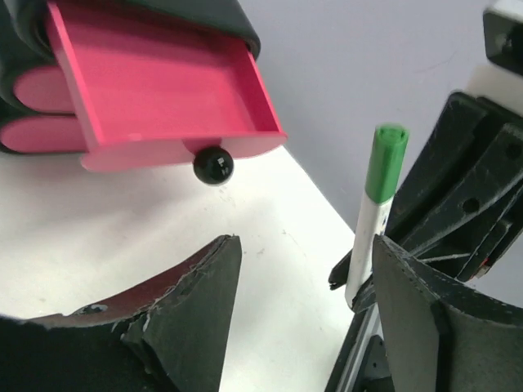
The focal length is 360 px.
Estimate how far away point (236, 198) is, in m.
0.461
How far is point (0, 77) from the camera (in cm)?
22.4
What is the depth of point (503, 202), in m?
0.189
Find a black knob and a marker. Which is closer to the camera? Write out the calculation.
Black knob: at (213, 162), depth ≈ 26.0 cm
Marker: at (391, 135), depth ≈ 13.0 cm
Compare the depths: 13.0 < 26.0
Closer to the camera: marker
